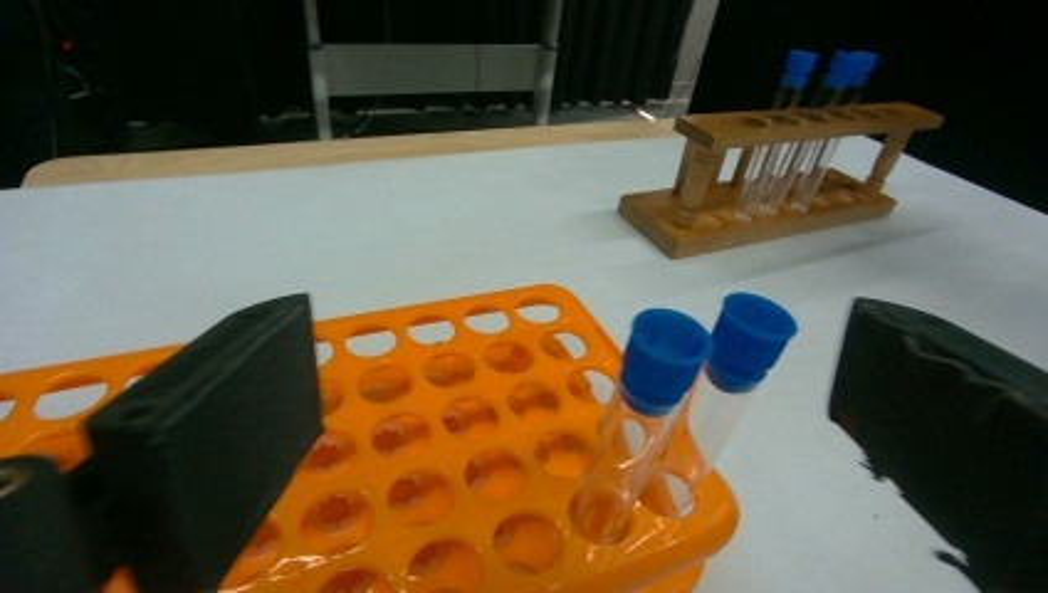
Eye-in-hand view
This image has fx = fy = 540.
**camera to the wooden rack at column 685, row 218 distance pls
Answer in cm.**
36 cm.

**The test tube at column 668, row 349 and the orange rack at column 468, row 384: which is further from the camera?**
The orange rack is farther.

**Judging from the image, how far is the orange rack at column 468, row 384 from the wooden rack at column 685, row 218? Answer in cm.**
That's roughly 23 cm.

